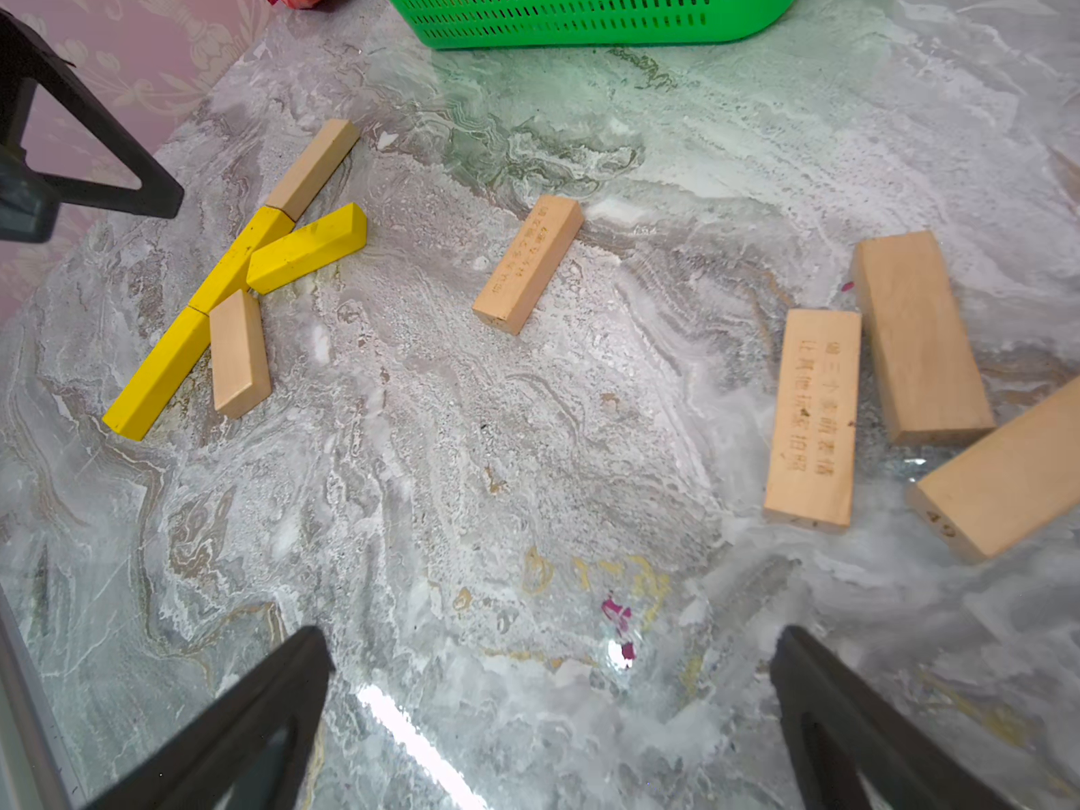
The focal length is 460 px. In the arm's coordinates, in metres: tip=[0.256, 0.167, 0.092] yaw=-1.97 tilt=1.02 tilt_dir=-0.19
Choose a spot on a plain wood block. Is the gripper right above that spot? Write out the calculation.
Plain wood block: at (810, 475)
Spot straight below the gripper: (622, 665)
Gap right in the picture ~ 0.071 m
Gap up in the picture ~ 0.051 m
Picture right, in the arm's axes = (cos(yaw), sin(yaw)) = (cos(-1.97), sin(-1.97)) = (-0.389, -0.921)
Picture up, in the arm's axes = (-sin(yaw), cos(yaw)) = (0.921, -0.389)
Move = gap right * picture right + gap up * picture up = 0.071 * (-0.389, -0.921) + 0.051 * (0.921, -0.389) = (0.019, -0.085) m
Goal = tip + move = (0.256, 0.167) + (0.019, -0.085) = (0.275, 0.082) m
Length of the move = sqrt(0.019**2 + (-0.085)**2) = 0.087 m
Lined up (within 0.02 m)? 0.087 >= 0.02, so no
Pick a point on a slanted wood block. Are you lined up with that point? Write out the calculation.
Slanted wood block: at (928, 379)
Spot straight below the gripper: (622, 665)
Gap right in the picture ~ 0.114 m
Gap up in the picture ~ 0.078 m
Picture right, in the arm's axes = (cos(yaw), sin(yaw)) = (cos(-1.97), sin(-1.97)) = (-0.389, -0.921)
Picture up, in the arm's axes = (-sin(yaw), cos(yaw)) = (0.921, -0.389)
Move = gap right * picture right + gap up * picture up = 0.114 * (-0.389, -0.921) + 0.078 * (0.921, -0.389) = (0.027, -0.135) m
Goal = tip + move = (0.256, 0.167) + (0.027, -0.135) = (0.283, 0.032) m
Length of the move = sqrt(0.027**2 + (-0.135)**2) = 0.138 m
Lined up (within 0.02 m)? 0.138 >= 0.02, so no
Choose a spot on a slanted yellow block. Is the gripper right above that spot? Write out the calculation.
Slanted yellow block: at (333, 237)
Spot straight below the gripper: (622, 665)
Gap right in the picture ~ -0.174 m
Gap up in the picture ~ 0.235 m
Picture right, in the arm's axes = (cos(yaw), sin(yaw)) = (cos(-1.97), sin(-1.97)) = (-0.389, -0.921)
Picture up, in the arm's axes = (-sin(yaw), cos(yaw)) = (0.921, -0.389)
Move = gap right * picture right + gap up * picture up = -0.174 * (-0.389, -0.921) + 0.235 * (0.921, -0.389) = (0.284, 0.069) m
Goal = tip + move = (0.256, 0.167) + (0.284, 0.069) = (0.540, 0.236) m
Length of the move = sqrt(0.284**2 + 0.069**2) = 0.292 m
Lined up (within 0.02 m)? 0.292 >= 0.02, so no
